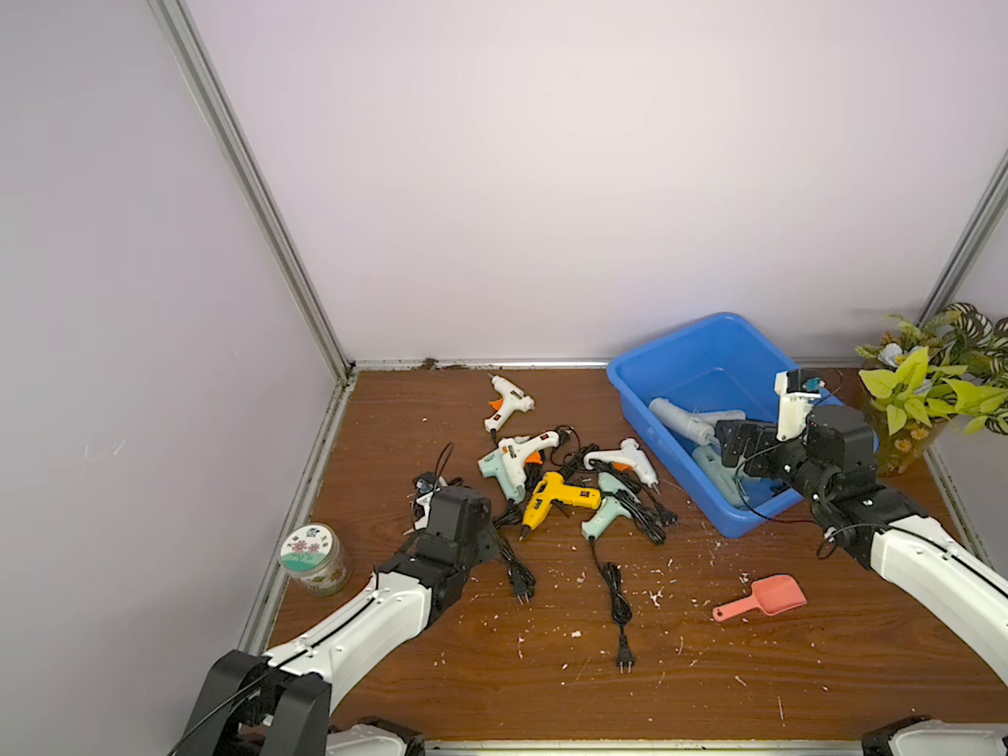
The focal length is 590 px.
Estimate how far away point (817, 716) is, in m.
0.822
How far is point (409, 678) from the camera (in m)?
0.851
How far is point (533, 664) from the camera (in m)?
0.861
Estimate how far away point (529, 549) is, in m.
0.979
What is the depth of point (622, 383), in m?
1.046
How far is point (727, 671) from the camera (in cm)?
85.0
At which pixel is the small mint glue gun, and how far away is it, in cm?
(612, 507), 99.3 cm
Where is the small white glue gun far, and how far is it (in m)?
(512, 398), 1.174 m
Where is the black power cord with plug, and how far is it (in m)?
(622, 610), 0.897 m
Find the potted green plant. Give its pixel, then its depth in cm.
(912, 377), 87.2 cm
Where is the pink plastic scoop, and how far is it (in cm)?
(781, 592), 91.2 cm
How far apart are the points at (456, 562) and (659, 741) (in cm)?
38.1
